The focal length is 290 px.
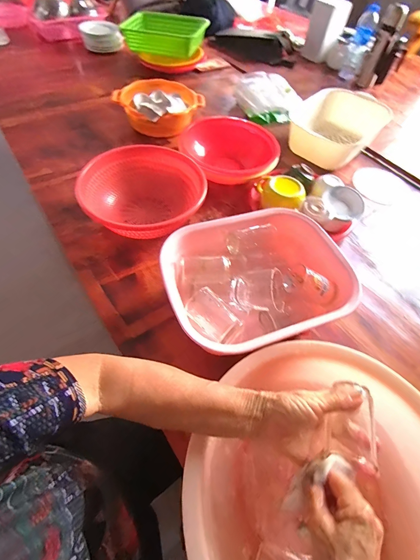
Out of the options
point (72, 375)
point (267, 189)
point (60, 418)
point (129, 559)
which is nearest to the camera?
point (60, 418)

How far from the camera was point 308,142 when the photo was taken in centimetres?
79.8

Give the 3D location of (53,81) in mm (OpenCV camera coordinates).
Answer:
(-566, -720, 1005)

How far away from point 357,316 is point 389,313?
0.074 m

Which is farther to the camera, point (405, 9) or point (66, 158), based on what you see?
point (405, 9)

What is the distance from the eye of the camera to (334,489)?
1.025 ft

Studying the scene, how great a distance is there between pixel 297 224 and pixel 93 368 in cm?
42.1

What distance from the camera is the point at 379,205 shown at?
2.525 feet

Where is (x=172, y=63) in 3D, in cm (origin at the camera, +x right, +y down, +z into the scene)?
(-14.9, -84.7, 108.7)

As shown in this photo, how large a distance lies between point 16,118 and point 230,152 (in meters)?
0.655

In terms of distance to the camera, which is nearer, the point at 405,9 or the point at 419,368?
the point at 419,368

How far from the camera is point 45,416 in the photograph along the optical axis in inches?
9.58

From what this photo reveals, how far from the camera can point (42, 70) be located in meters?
1.028

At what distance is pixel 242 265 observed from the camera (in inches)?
21.73

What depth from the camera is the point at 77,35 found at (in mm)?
1195

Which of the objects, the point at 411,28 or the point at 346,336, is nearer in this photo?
the point at 346,336

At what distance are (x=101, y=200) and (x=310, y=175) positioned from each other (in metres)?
0.500

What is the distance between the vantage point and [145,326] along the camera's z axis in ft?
1.718

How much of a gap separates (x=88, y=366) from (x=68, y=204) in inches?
20.12

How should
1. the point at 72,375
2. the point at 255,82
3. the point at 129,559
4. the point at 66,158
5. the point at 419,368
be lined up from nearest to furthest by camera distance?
1. the point at 72,375
2. the point at 129,559
3. the point at 419,368
4. the point at 66,158
5. the point at 255,82

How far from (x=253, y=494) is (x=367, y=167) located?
86.4cm

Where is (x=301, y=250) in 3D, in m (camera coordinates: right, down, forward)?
(0.174, -0.057, 0.553)

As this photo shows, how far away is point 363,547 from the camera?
0.267 metres
